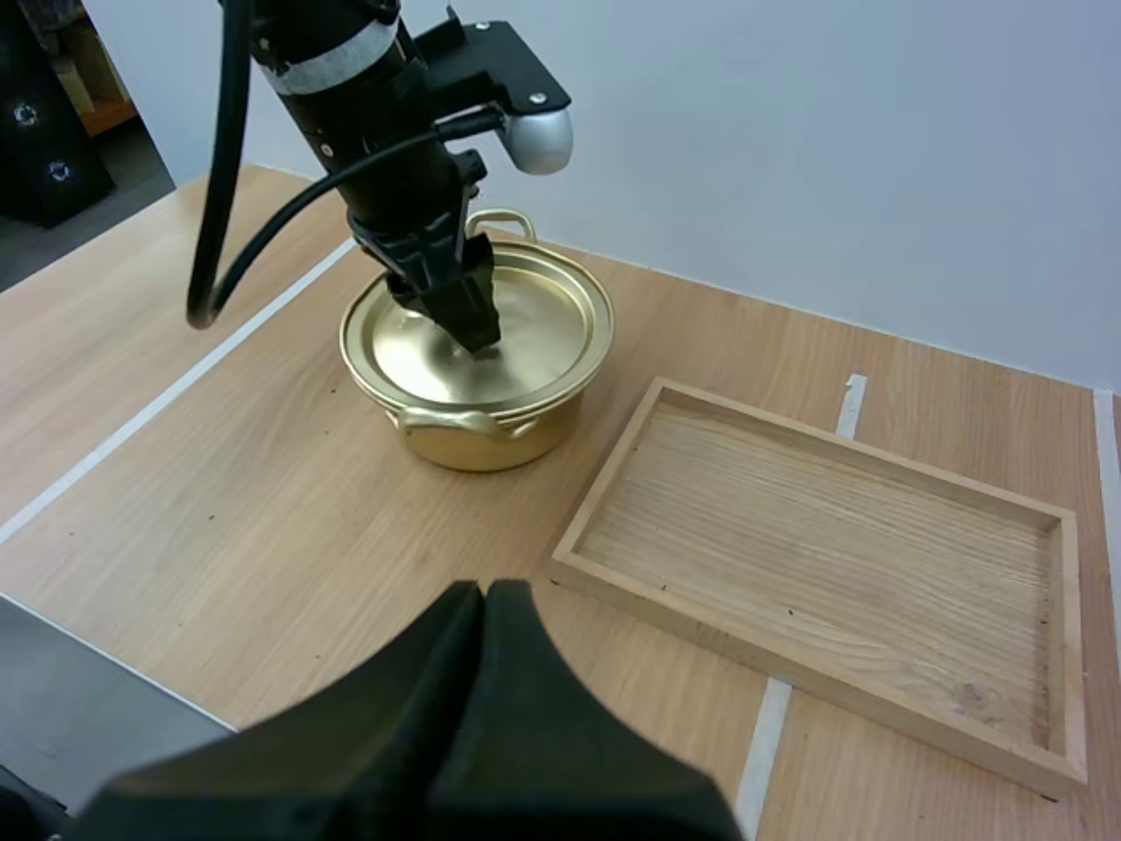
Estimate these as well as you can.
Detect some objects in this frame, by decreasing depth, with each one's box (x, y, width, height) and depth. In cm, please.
- gold pot: [340, 210, 273, 261], 37.6 cm
- wooden tray: [552, 380, 534, 417], 36.5 cm

